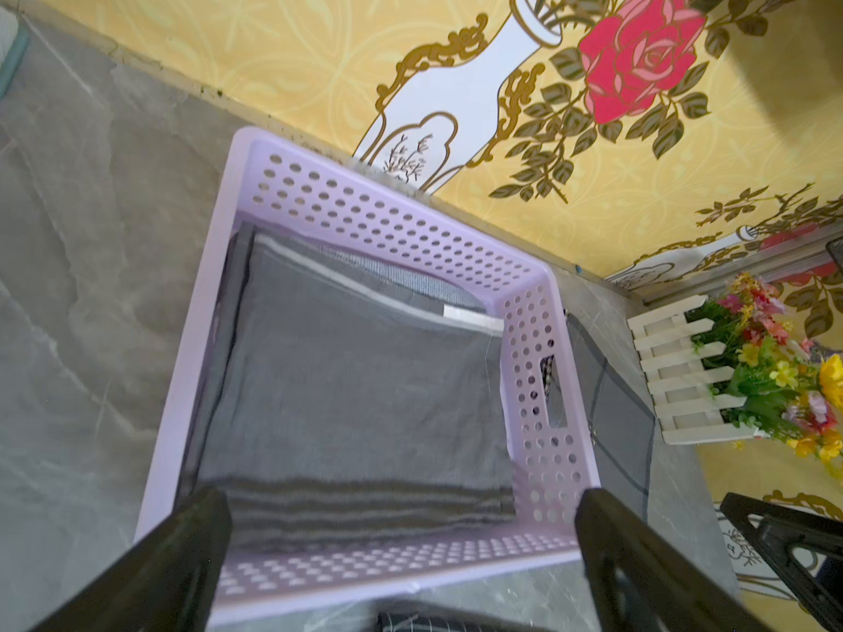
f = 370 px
(1) sideways and vertical correction to aim the gripper at the basket at (286, 189)? Use centimetres.
Solution: 8.8 cm left, then 2.9 cm up.
(2) how much to nudge the hand left or right for the cloth at (348, 440)
Use centimetres.
Solution: 3.6 cm left.
(3) how far in front of the tool tip is the cloth at (348, 440), along the approach
Use centimetres.
Solution: 13.6 cm.
(4) Give the along-axis distance from the fingertip plane to the basket at (286, 189). Use centimetres.
Solution: 23.6 cm.
